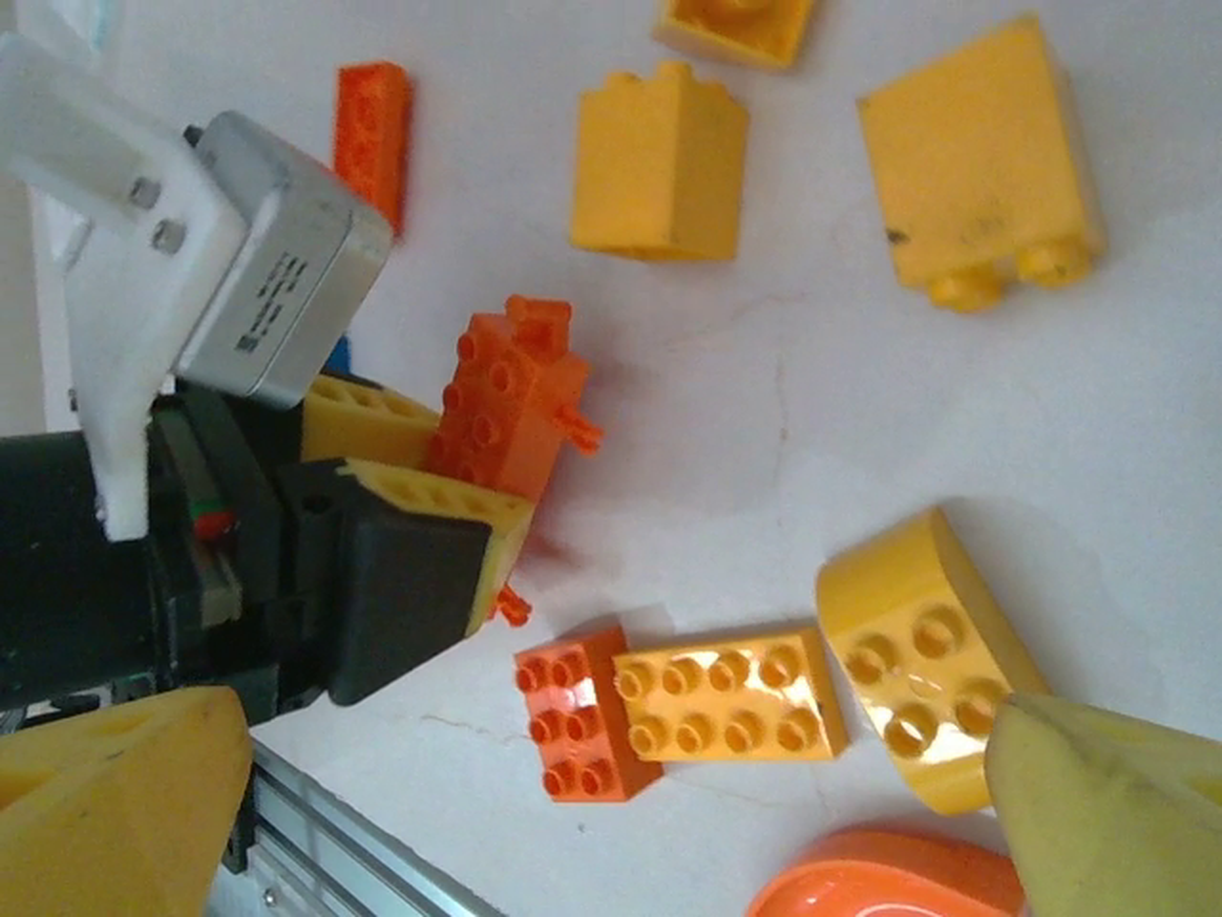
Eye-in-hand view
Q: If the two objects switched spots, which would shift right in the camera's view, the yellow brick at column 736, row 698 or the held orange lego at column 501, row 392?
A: the held orange lego
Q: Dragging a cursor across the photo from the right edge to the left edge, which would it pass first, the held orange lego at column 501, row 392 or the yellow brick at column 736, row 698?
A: the yellow brick
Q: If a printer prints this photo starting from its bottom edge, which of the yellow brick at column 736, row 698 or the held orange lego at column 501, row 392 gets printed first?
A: the yellow brick
